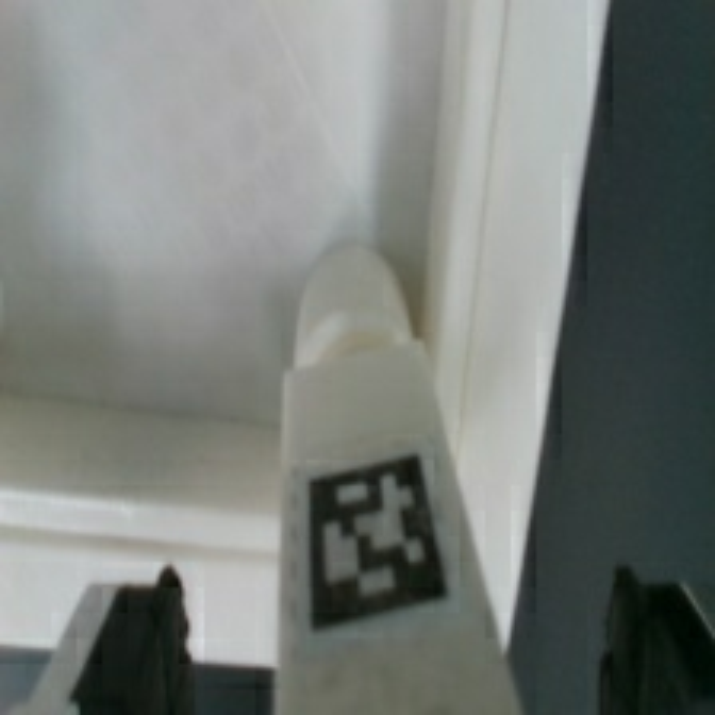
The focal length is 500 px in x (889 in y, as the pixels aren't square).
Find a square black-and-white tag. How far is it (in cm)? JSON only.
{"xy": [375, 541], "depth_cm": 8.4}
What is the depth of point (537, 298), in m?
0.119
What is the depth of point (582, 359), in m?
0.158
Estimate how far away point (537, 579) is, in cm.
17.9
